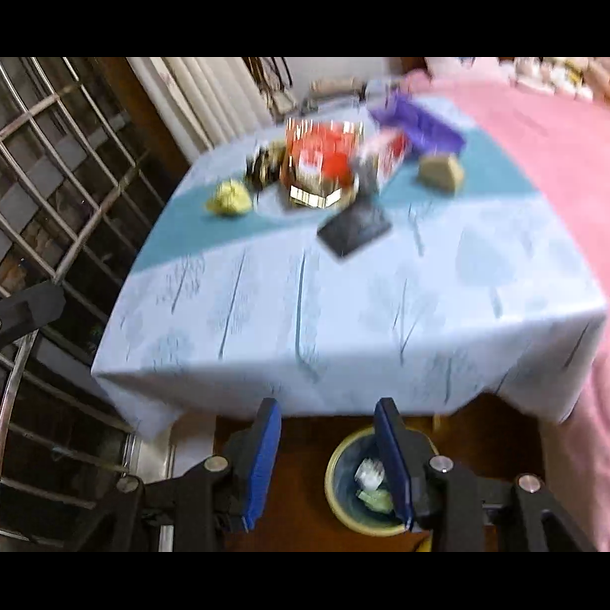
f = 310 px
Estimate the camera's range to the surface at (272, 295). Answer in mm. 330 millimetres
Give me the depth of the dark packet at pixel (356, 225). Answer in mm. 329 millimetres
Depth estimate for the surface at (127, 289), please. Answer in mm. 465 millimetres
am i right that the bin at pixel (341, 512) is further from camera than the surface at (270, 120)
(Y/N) N
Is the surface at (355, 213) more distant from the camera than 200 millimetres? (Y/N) Y
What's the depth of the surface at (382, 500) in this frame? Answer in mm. 640 millimetres
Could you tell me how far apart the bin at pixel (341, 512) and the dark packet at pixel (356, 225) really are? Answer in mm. 539 millimetres
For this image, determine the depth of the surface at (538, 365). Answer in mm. 264 millimetres
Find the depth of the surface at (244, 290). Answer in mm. 351 millimetres
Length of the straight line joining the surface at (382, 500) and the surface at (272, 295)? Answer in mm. 638 millimetres
